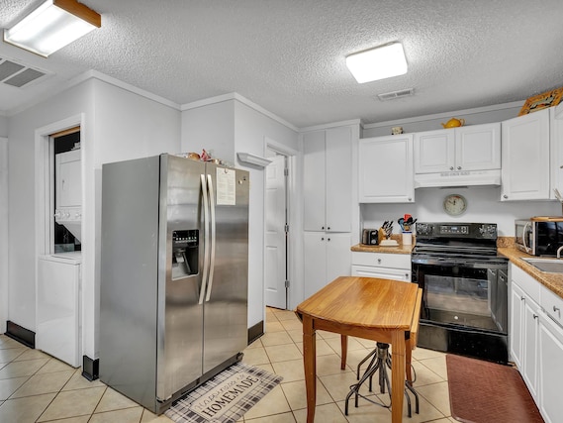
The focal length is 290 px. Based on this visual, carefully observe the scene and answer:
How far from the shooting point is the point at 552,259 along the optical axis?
2288 mm

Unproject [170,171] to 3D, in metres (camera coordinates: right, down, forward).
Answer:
(-0.72, -0.26, 1.91)

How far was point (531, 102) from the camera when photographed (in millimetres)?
2673

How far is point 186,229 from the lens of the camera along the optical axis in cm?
205

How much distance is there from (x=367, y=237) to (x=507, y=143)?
1.62 m

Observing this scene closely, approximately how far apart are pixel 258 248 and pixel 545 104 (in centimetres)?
293

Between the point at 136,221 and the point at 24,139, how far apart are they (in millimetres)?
2110

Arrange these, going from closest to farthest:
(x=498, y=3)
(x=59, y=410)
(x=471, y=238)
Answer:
(x=498, y=3) < (x=59, y=410) < (x=471, y=238)

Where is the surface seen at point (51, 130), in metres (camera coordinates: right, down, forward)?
(-2.09, -0.74, 2.69)

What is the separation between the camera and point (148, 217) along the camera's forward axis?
1972 millimetres

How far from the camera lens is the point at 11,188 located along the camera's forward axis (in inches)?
127

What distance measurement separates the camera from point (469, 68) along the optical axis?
2288mm

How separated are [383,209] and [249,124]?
1.99m

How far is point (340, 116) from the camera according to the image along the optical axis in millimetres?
3482

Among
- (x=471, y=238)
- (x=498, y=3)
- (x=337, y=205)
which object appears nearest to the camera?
(x=498, y=3)

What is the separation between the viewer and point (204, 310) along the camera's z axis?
86.5 inches

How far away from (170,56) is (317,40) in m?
1.07

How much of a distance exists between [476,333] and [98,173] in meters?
3.53

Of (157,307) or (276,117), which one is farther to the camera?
(276,117)

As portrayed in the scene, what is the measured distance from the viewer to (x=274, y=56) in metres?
2.15

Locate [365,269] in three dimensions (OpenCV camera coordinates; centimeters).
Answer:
(93, 64, 321)

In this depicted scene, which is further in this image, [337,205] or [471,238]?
[337,205]

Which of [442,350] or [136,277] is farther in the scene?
[442,350]
